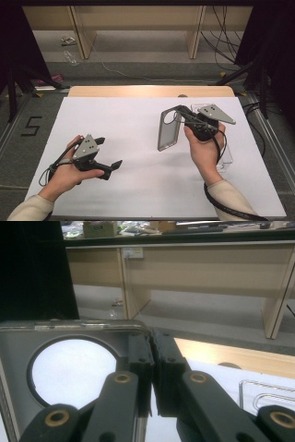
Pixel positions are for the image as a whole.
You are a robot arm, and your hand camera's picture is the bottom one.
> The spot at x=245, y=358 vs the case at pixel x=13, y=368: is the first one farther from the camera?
yep
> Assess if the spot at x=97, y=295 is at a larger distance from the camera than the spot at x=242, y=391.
yep
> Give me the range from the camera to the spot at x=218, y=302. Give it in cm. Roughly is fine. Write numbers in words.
two hundred twenty-one centimetres
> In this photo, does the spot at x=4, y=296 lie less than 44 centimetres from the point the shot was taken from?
nope
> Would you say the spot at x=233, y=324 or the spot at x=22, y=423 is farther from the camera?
the spot at x=233, y=324
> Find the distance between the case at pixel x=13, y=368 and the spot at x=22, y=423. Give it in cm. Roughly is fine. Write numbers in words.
five centimetres
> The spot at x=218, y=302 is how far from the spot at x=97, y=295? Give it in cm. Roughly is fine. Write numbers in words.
one hundred forty-seven centimetres
